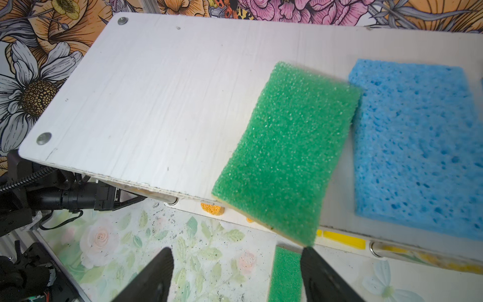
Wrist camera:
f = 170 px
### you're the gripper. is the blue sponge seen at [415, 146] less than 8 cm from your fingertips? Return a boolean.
false

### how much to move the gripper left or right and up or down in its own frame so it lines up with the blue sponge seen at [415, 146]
right 12.0 cm, up 4.5 cm

